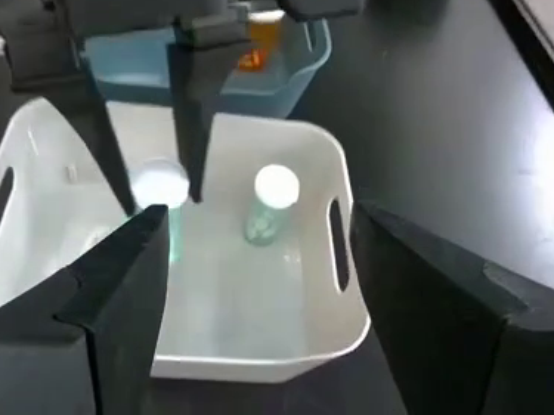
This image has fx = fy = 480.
In image coordinates, must the white cap at (275, 183) move up or down to reach the white bin at (262, 319)?
Down
Will the fingertips stop short of the white cap at (275, 183) if the gripper is pushed forward 100 mm? Answer yes or no.
Yes
Is the white cap at (275, 183) left or right of the fingertips from this viewpoint?
Right
